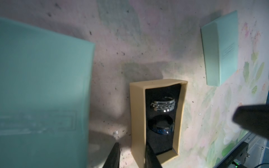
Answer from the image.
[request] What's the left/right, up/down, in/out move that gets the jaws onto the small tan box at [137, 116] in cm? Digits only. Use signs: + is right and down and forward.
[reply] [0.6, -3.0, 0.3]
